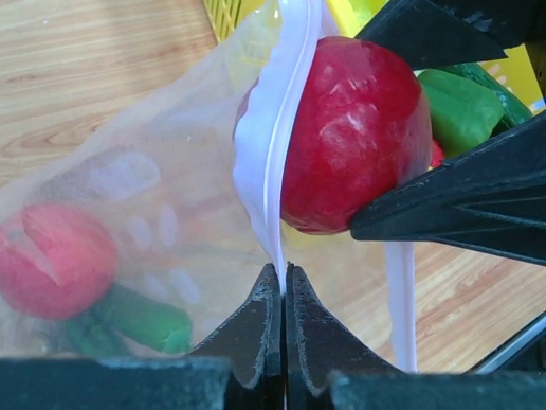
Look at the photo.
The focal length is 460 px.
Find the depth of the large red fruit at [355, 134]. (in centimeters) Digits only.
14.7

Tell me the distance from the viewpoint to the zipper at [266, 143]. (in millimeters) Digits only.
139

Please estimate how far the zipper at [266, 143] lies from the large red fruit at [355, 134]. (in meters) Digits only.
0.030

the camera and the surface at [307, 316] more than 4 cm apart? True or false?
true

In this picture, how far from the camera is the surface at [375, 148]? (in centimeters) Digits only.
14.8

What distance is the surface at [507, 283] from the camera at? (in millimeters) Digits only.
527

